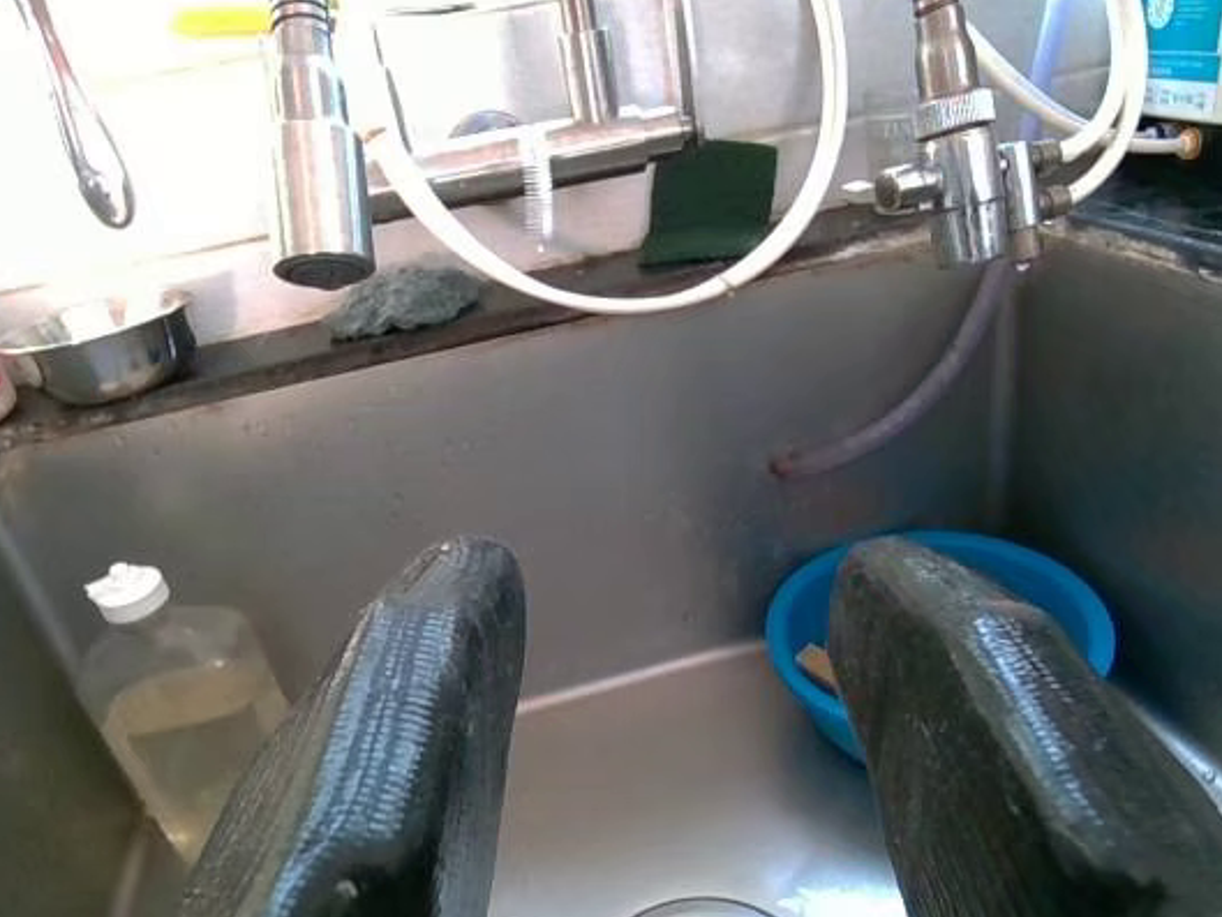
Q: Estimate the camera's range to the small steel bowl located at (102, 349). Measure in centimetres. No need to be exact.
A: I'd estimate 40 cm.
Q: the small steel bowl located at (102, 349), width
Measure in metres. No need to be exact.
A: That'd be about 0.08 m.
